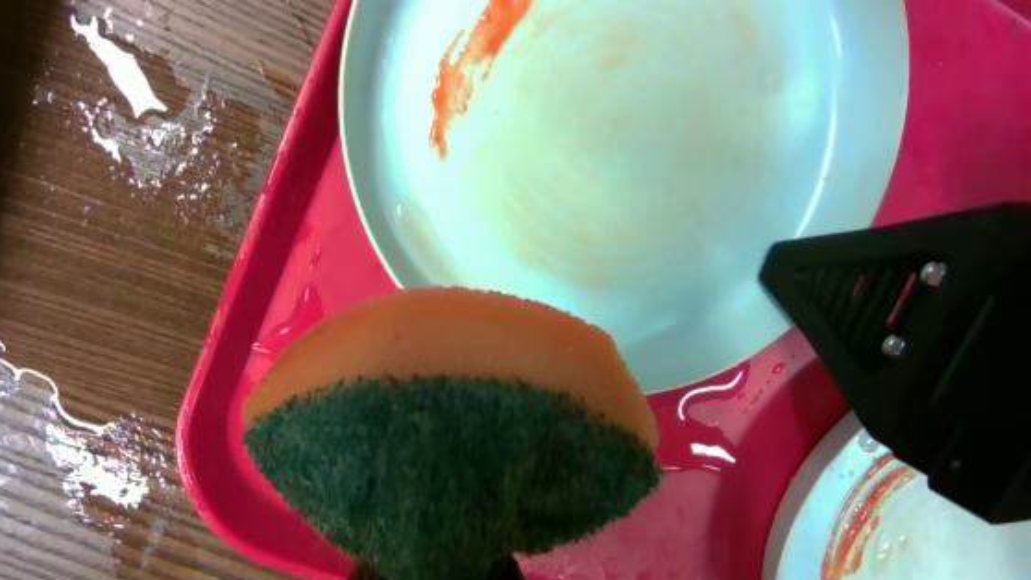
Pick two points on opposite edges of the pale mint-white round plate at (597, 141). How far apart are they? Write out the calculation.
Real size ≈ 18.7 cm
Edge pixels: (355, 195), (880, 195)
Size in pixels = 880 - 355 = 525 px
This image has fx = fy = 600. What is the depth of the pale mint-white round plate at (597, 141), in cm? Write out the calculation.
Distance from the camera = focal length · real size / size in pixels = 600 · 18.7 / 525 = 21.4 cm
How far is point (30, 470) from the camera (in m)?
0.212
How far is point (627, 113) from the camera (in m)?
0.204
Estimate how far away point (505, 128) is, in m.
0.202
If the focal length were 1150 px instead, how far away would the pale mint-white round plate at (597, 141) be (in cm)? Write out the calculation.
Distance from the camera = focal length · real size / size in pixels = 1150 · 18.7 / 525 = 41.0 cm
